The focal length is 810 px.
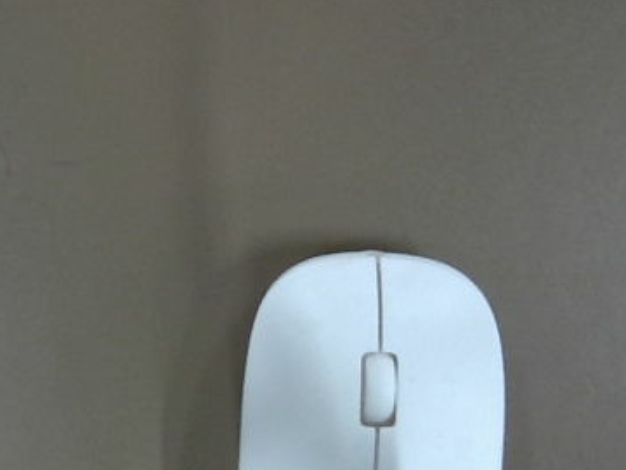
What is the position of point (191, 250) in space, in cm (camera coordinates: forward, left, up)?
(18.4, 2.8, -0.4)

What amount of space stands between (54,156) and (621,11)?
0.421 ft

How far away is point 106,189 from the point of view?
0.587ft

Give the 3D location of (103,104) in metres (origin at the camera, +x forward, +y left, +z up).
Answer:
(0.176, 0.046, 0.028)

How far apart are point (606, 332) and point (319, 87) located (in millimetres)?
91

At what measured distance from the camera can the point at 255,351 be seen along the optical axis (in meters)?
0.179

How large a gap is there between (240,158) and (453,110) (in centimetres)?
4.9

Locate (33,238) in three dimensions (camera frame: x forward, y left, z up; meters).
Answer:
(0.179, 0.063, -0.001)

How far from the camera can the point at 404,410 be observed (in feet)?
0.597

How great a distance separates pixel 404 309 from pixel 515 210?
3.6 cm

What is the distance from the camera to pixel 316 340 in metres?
0.179

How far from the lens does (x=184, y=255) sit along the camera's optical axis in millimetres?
184

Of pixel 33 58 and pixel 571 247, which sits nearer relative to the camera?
pixel 33 58

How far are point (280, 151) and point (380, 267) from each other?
34 millimetres

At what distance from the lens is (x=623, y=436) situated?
20.5 centimetres

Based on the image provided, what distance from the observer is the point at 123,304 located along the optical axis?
0.603 feet

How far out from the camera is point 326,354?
17.9 centimetres

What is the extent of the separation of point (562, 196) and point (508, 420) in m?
0.056

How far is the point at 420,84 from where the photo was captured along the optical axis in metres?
0.184
